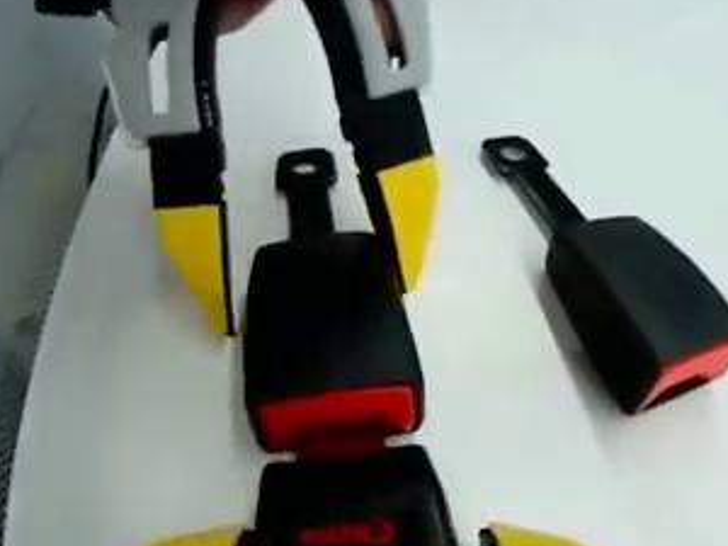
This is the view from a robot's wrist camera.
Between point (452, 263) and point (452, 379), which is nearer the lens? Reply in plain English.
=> point (452, 379)
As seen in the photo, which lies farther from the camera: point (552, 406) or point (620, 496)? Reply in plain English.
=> Point (552, 406) is further.
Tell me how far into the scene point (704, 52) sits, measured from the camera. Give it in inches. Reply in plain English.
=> That's 15.7 inches.
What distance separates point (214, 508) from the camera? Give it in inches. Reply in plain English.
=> Estimated at 5.4 inches.
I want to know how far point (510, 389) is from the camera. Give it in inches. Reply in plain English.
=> Somewhere near 6.4 inches.
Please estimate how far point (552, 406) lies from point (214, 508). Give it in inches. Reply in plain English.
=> About 4.4 inches, straight-line.
